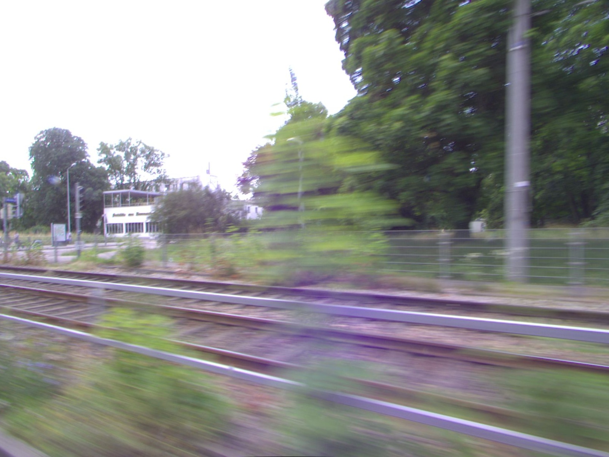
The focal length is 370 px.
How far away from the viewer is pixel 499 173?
11.2 metres

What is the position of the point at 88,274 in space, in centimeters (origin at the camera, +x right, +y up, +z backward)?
(-793, -164, -1332)

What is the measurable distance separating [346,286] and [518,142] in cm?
593

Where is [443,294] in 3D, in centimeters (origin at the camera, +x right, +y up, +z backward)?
(320, -147, -878)

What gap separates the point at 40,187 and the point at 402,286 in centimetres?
6664

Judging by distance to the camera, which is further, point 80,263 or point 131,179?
point 131,179

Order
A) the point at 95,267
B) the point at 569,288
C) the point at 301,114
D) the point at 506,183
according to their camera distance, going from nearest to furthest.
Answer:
the point at 301,114 → the point at 569,288 → the point at 506,183 → the point at 95,267

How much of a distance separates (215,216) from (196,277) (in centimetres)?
1199

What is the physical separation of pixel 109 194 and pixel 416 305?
2454 inches

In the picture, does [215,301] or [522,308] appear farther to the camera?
[215,301]

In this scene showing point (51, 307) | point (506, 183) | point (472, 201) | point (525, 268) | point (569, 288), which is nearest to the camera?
point (51, 307)

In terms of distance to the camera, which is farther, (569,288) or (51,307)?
(569,288)

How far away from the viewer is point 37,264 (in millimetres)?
16963

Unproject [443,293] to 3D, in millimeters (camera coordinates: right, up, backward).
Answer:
(3204, -1449, -8772)

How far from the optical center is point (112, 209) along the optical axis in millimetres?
57739

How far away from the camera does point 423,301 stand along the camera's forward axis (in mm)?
7489

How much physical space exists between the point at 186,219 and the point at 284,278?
13.8 meters

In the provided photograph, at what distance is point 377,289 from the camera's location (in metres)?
9.37

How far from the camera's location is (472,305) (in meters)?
7.05

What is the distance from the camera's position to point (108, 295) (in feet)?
29.1

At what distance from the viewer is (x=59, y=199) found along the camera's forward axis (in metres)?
57.1

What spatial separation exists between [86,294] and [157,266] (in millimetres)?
5343

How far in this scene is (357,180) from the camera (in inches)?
535
